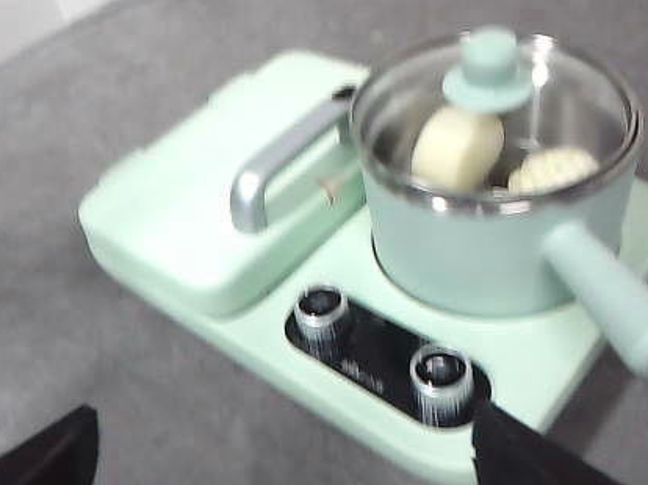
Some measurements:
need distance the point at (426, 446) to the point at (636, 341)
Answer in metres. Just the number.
0.11
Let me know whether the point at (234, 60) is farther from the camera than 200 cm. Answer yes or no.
no
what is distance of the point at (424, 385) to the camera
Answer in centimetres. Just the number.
37
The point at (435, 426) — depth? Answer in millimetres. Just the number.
374
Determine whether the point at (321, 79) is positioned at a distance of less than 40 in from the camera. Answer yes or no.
yes
